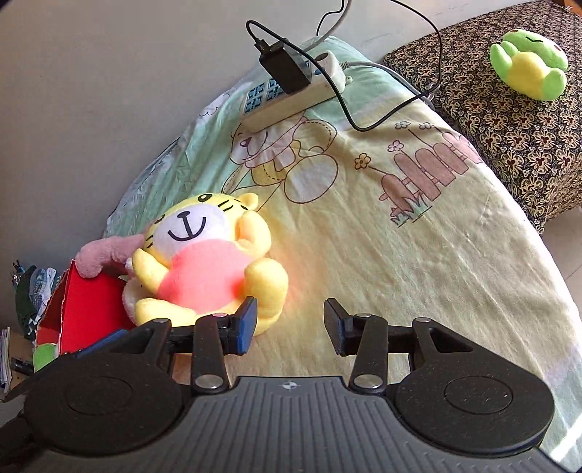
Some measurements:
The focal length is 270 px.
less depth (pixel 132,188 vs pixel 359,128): Pixel 359,128.
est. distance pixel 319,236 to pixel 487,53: 564 millimetres.
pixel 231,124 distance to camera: 447 millimetres.
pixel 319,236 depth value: 246 millimetres.
